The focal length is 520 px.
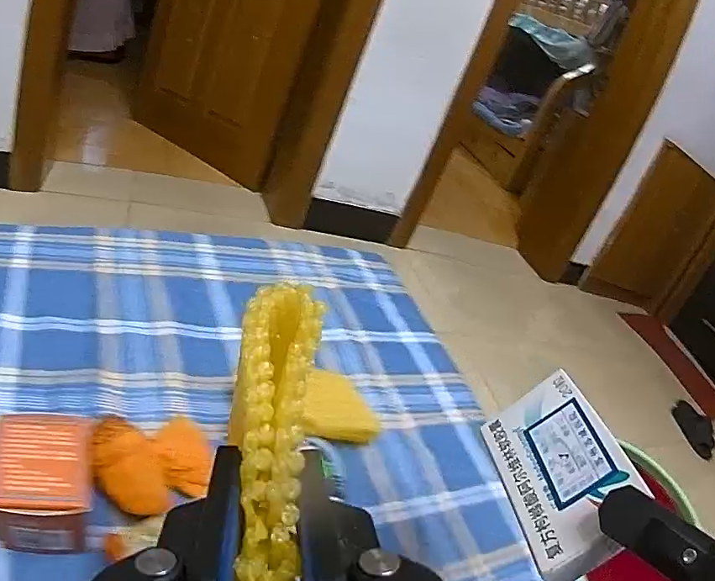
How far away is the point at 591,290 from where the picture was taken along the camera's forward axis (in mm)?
2528

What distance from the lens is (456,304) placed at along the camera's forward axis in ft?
5.898

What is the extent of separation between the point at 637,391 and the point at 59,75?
238.1 centimetres

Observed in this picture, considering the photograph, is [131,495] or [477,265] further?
[477,265]

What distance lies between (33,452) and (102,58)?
329.9 centimetres

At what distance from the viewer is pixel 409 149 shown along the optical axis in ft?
5.698

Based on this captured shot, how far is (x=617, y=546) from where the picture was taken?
0.157 metres

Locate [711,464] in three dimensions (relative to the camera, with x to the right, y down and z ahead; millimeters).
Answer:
(1490, 656, 1673)

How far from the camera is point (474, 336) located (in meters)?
1.670

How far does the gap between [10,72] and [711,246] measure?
10.894 ft

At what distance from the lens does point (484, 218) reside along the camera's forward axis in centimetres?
275.5

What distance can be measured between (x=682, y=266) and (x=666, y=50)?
1320 mm

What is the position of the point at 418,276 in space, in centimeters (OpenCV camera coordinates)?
(22.1, -5.2, 185.4)

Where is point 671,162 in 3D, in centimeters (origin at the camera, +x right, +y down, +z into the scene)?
(154.3, -63.3, 212.3)

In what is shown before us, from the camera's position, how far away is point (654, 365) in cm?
217.1

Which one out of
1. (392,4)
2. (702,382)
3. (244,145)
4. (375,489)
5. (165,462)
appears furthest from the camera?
(702,382)

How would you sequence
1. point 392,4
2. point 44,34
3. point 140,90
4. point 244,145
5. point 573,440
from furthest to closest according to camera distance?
point 140,90, point 244,145, point 392,4, point 44,34, point 573,440

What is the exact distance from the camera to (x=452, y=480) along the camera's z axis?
322 mm

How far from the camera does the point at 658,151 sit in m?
2.097

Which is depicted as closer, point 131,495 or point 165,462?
point 131,495

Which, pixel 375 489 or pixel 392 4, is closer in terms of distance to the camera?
pixel 375 489

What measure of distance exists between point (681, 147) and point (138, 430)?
268.8 centimetres

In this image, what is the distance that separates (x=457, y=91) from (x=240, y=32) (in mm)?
811
